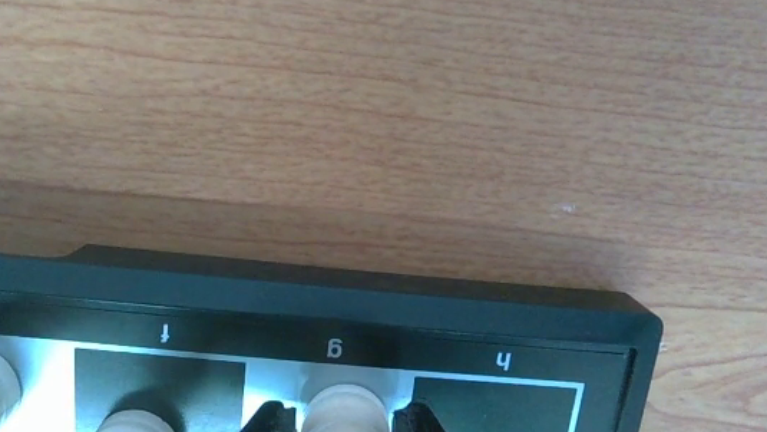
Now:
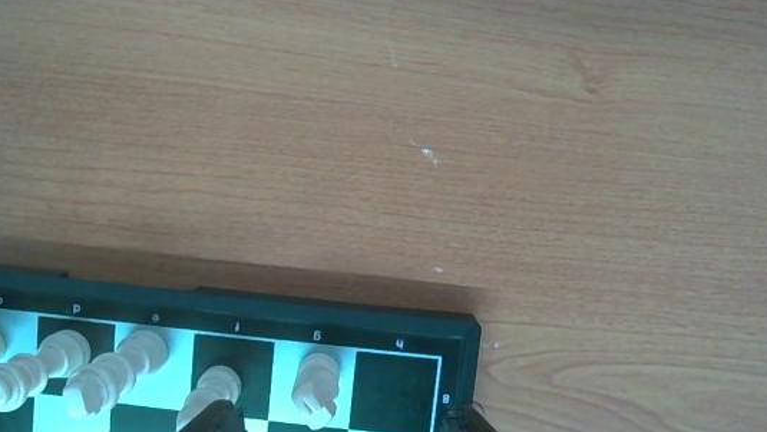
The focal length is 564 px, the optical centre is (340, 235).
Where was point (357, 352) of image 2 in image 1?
[416, 378]
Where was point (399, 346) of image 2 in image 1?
[501, 366]
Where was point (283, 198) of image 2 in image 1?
[255, 60]
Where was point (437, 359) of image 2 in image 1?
[576, 388]
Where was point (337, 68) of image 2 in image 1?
out of view
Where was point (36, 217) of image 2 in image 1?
out of view
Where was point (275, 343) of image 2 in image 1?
[248, 365]
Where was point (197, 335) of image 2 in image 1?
[79, 350]
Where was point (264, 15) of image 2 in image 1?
out of view
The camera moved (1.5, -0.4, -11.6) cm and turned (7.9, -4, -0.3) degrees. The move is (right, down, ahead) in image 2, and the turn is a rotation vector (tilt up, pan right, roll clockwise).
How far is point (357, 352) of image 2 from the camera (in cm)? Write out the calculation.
Same point in image 1: (416, 378)
Lens distortion: small
Without the rotation = (416, 378) rotated by (-7.9, 4, 0.3) degrees = (460, 467)
Parallax in y = 467 - 352 = 115 px
Pixels from centre = 467 - 235 = 232 px
Depth = (focal length * move down - pixels from centre * move ahead) / parallax = (564 * (-0.4) - 232 * (-11.6)) / 115 = (-225.6 - (-2691.2)) / 115 = 2465.6 / 115 = 21.4 cm
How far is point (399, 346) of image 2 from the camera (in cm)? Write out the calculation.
Same point in image 1: (501, 366)
Lens distortion: small
Without the rotation = (501, 366) rotated by (-7.9, 4, 0.3) degrees = (552, 456)
Parallax in x = 552 - 399 = 153 px
Pixels from centre = 552 - 340 = 212 px
Depth = (focal length * move right - pixels from centre * move ahead) / parallax = (564 * 1.5 - 212 * (-11.6)) / 153 = (846 - (-2459.2)) / 153 = 3305.2 / 153 = 21.6 cm
